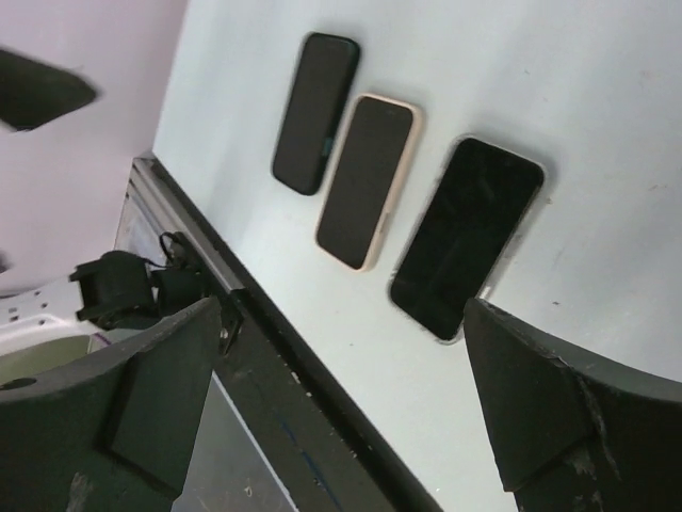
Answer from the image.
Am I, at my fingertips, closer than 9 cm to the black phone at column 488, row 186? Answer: no
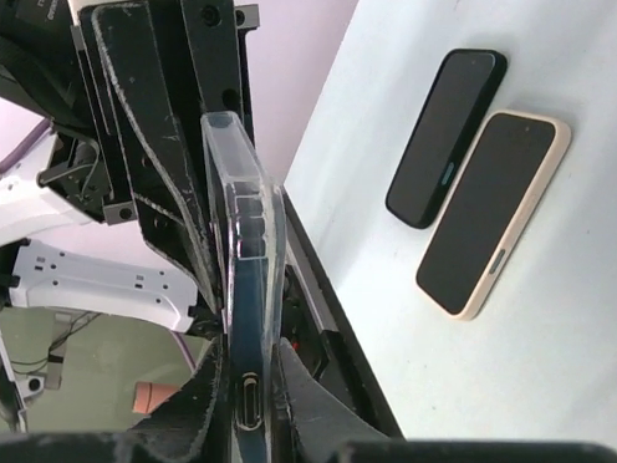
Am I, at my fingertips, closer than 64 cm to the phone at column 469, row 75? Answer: yes
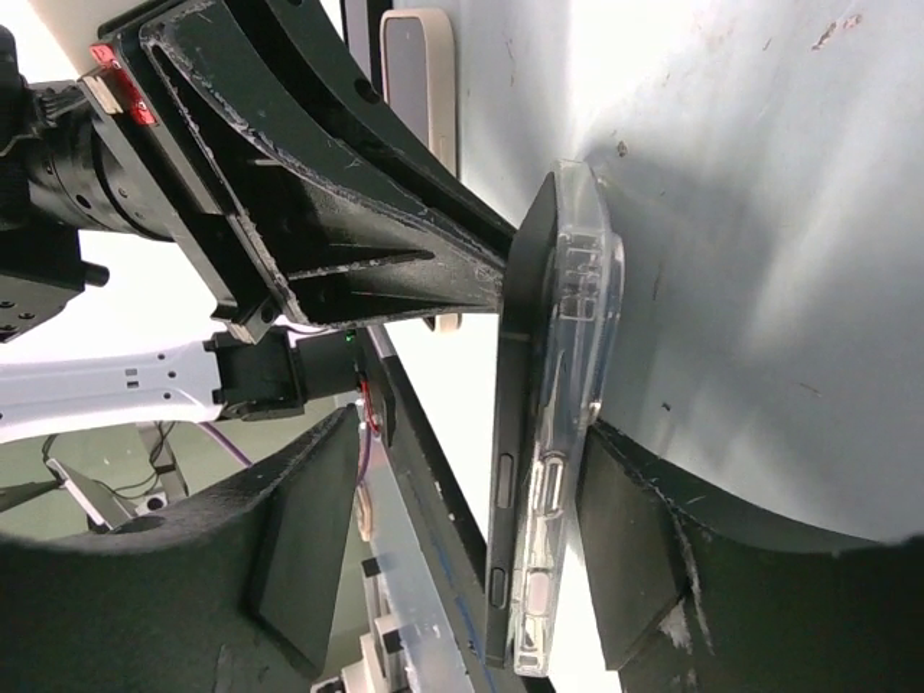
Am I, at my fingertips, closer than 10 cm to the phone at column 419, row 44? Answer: no
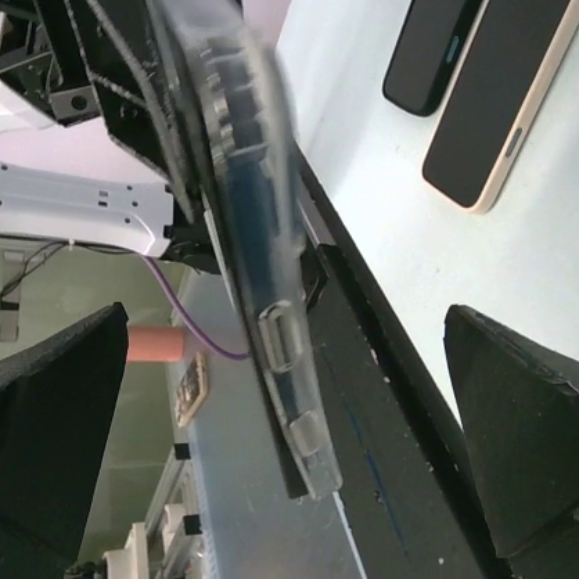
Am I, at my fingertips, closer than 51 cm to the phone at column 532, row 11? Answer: yes
